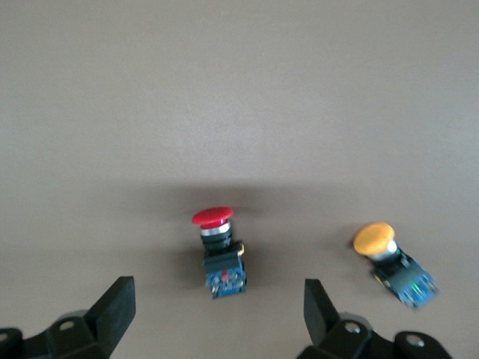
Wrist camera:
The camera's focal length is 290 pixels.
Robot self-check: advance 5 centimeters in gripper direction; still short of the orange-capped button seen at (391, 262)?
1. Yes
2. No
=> 1.
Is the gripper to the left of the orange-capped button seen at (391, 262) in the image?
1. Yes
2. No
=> 1.
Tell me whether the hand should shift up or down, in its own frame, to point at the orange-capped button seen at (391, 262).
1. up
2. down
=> 2.
